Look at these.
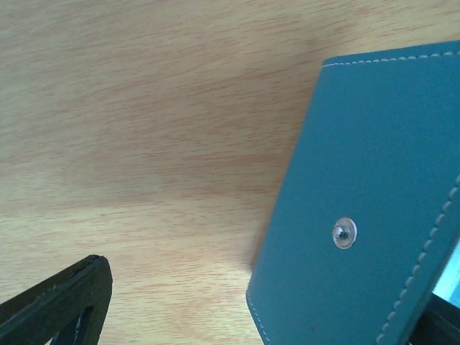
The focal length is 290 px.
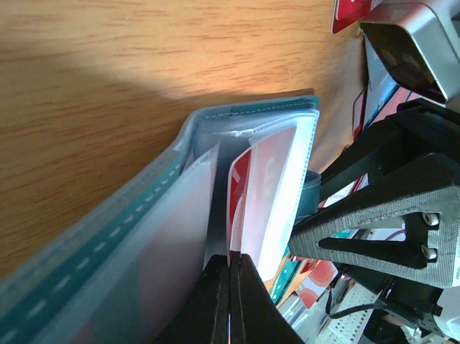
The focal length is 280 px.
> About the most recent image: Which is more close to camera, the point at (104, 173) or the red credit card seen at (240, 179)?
The point at (104, 173).
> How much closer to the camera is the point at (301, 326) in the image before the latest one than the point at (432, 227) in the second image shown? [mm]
33 mm.
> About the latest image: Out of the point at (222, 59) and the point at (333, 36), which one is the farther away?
The point at (333, 36).
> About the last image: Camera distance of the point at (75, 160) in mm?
63 mm.
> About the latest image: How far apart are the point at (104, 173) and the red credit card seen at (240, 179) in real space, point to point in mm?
42 mm.
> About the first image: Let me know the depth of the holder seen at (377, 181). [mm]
73 mm.
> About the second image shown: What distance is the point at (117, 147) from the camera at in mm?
69 mm.
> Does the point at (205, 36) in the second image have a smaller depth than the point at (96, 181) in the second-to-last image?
Yes.
